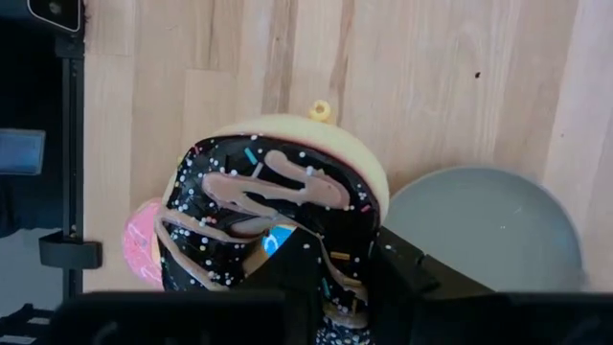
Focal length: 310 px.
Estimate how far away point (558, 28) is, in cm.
25.1
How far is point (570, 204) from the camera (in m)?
0.27
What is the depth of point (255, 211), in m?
0.08
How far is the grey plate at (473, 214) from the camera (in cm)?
27.1
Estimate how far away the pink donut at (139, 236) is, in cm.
26.8
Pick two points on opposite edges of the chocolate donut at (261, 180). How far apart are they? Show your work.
Actual size ≈ 6.1 cm
Edge pixels: (158, 215), (374, 237)
Size in the image = √((374 - 158)² + (237 - 215)²) = 217 px
